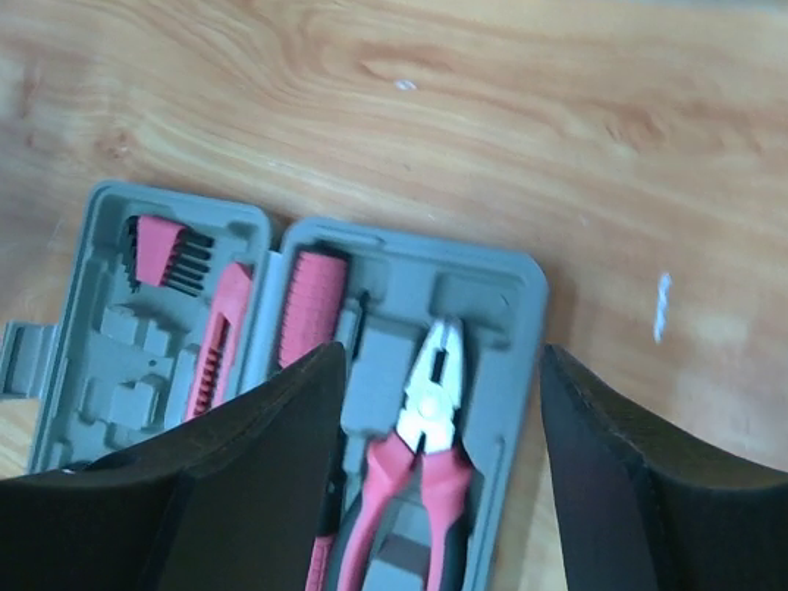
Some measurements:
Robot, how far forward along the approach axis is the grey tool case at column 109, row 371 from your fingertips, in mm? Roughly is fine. 78
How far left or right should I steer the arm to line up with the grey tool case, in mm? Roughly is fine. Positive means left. 184
